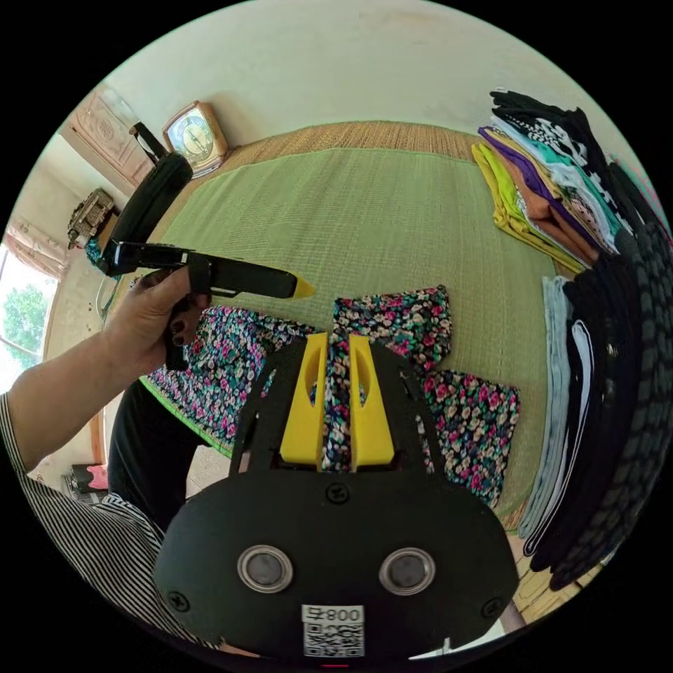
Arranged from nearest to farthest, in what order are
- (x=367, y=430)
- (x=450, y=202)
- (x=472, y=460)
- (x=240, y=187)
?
(x=367, y=430)
(x=472, y=460)
(x=450, y=202)
(x=240, y=187)

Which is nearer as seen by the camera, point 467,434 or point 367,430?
point 367,430

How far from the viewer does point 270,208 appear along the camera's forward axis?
33.6 centimetres

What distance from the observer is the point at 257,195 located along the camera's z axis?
36.1 cm

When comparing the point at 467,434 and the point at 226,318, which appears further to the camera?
the point at 226,318

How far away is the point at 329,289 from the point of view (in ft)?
0.859

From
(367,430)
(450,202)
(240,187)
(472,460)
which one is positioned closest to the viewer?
(367,430)

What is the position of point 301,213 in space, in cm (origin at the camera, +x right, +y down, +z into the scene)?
(-6.9, -23.7, 30.8)

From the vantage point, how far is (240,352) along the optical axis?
26.6 cm

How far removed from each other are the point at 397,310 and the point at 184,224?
661 mm

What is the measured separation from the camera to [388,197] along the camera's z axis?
27.8 cm

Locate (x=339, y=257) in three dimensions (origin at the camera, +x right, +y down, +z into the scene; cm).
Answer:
(0.1, -12.6, 26.9)

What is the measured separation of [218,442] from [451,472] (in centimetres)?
31.6

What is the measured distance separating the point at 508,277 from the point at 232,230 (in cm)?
50.6

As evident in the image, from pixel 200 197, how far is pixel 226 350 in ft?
1.988

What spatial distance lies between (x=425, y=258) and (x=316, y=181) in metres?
0.286

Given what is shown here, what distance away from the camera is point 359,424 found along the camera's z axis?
0.070 meters

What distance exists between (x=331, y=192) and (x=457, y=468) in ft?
1.524

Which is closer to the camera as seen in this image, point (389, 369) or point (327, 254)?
point (389, 369)

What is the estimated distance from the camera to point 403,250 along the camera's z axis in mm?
250

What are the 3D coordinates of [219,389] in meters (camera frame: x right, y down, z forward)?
(-0.179, 0.066, 0.262)

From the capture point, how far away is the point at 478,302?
8.38 inches

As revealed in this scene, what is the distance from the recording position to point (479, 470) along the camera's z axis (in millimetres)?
164
